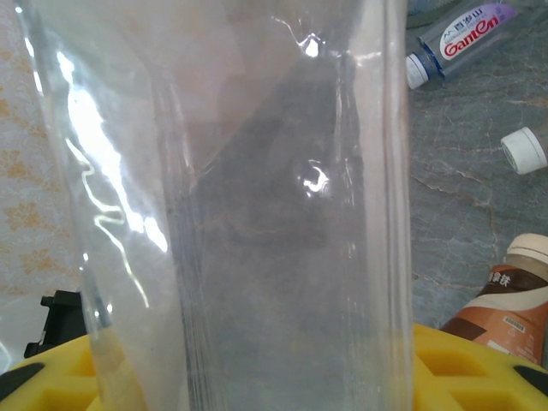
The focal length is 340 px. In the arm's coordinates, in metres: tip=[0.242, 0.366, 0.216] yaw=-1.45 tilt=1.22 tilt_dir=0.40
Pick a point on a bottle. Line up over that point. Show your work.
Bottle: at (505, 318)
Going straight down, the gripper lands at: (461, 404)
Gap right in the picture ≈ 0.045 m
Gap up in the picture ≈ 0.034 m
Picture right, in the arm's axes = (cos(yaw), sin(yaw)) = (cos(-1.45), sin(-1.45)) = (0.121, -0.993)
Picture up, in the arm's axes = (-sin(yaw), cos(yaw)) = (0.993, 0.121)
Move = gap right · picture right + gap up · picture up = 0.045 · (0.121, -0.993) + 0.034 · (0.993, 0.121) = (0.039, -0.041) m
Goal = tip + move = (0.242, 0.366) + (0.039, -0.041) = (0.281, 0.325) m
Distance to move = √(0.039² + (-0.041)²) = 0.057 m
Lined up to begin with (within 0.02 m)? 0.057 ≥ 0.02, so no
